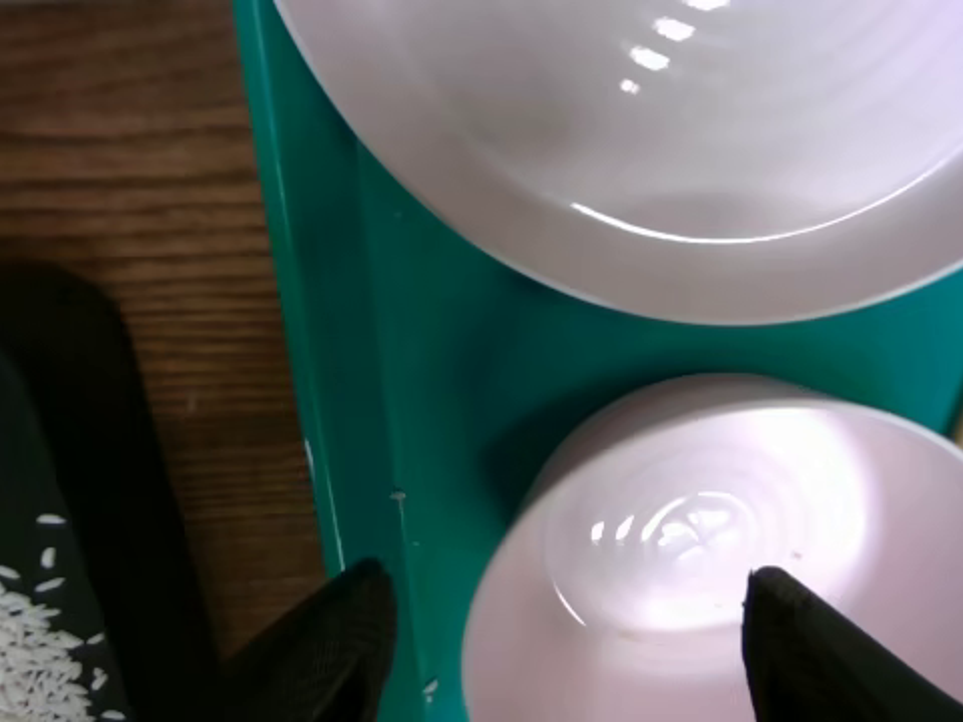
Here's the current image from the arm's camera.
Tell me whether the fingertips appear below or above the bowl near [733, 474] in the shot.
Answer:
In the shot, the fingertips are below the bowl near [733, 474].
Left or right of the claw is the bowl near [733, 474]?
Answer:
For alignment with the bowl near [733, 474], the direction of travel is right.
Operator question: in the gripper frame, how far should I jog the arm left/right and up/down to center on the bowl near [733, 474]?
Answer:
Aligning the claw with the bowl near [733, 474] in the gripper's own frame takes 4.2cm to the right and 2.8cm down.
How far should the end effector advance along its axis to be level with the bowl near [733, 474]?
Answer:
Only counting the approach direction, the bowl near [733, 474] is forward of the fingertip plane by 6.9cm.
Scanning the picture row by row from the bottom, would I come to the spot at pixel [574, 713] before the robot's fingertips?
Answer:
Yes.
